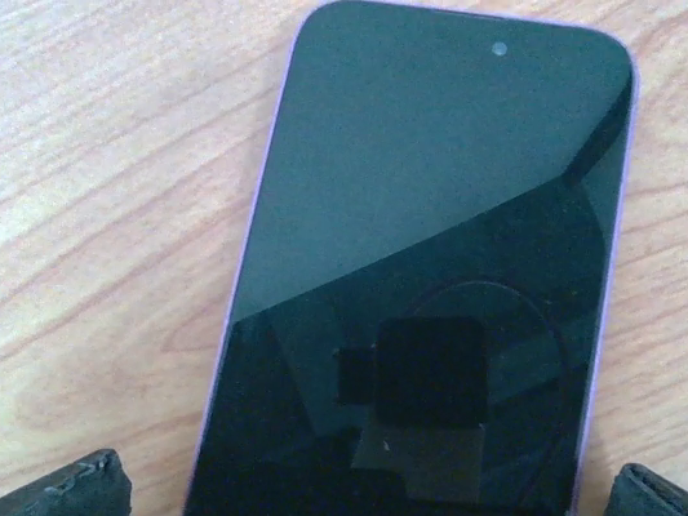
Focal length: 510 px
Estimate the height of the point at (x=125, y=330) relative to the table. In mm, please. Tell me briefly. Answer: Its height is 0 mm.
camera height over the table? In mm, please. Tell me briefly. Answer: It's 106 mm up.
